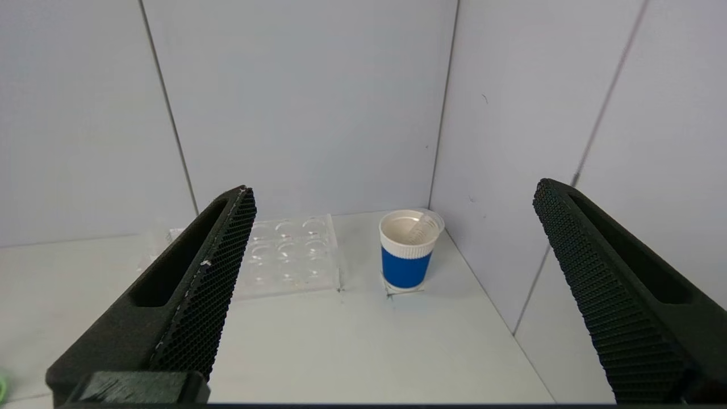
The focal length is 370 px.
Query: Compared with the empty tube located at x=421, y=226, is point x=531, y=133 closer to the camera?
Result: yes
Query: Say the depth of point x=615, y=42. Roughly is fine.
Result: 277 mm
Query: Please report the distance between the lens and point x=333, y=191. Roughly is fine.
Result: 626 mm
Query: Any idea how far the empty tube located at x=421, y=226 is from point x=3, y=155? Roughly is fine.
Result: 559 mm
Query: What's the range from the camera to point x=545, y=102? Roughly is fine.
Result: 359 mm
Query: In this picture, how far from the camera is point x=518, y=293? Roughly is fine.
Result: 435 mm
